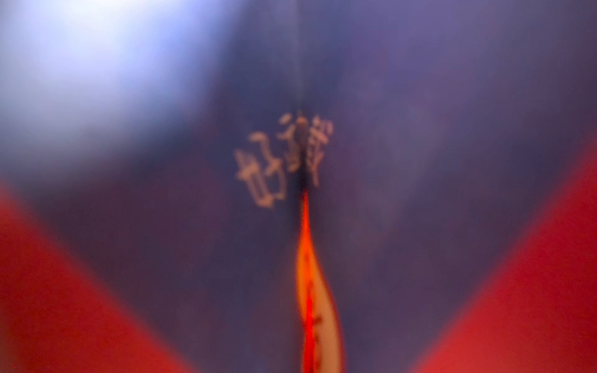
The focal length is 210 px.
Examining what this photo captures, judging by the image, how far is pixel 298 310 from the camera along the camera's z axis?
7.8cm

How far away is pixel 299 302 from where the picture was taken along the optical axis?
0.080 metres

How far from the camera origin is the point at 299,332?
0.073 meters

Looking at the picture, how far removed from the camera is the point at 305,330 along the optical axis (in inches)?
2.94

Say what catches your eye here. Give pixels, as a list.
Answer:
- bag (419, 193)
